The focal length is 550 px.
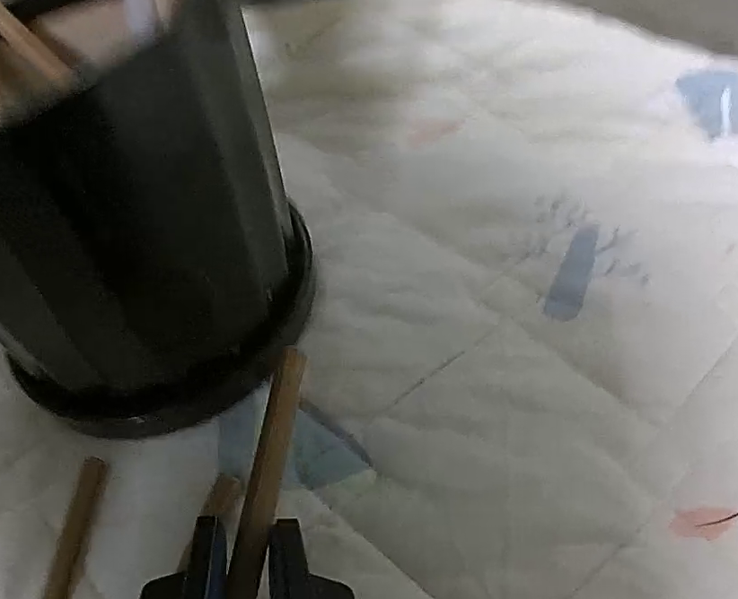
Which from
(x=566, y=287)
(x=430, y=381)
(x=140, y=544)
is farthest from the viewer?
(x=566, y=287)

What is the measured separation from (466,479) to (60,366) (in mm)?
114

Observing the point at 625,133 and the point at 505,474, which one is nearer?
the point at 505,474

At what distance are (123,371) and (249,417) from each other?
0.040 m

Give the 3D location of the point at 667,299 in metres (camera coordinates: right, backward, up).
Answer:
(0.109, -0.177, 0.004)

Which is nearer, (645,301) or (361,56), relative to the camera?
(645,301)

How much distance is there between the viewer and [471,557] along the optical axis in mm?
129

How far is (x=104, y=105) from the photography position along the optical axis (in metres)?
0.082

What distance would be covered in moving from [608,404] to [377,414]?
0.235 ft

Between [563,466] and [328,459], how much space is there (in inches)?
2.65

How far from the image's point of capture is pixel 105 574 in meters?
0.123

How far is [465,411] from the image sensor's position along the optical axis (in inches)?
6.09

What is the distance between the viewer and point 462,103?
0.234m

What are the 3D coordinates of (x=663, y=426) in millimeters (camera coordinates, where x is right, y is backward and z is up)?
(94, -150, -34)

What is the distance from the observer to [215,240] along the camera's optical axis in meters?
0.124

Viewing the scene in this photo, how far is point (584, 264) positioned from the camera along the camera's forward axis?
0.613ft

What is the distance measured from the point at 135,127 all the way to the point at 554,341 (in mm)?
135

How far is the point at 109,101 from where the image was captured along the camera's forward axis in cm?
8.3

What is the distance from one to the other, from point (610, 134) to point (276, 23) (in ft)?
0.512

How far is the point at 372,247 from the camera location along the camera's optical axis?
0.193 metres

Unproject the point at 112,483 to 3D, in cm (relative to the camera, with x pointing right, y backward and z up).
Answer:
(-7.4, -14.0, -5.3)

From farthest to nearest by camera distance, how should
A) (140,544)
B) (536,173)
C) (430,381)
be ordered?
(536,173) → (430,381) → (140,544)

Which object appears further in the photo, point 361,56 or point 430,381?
point 361,56
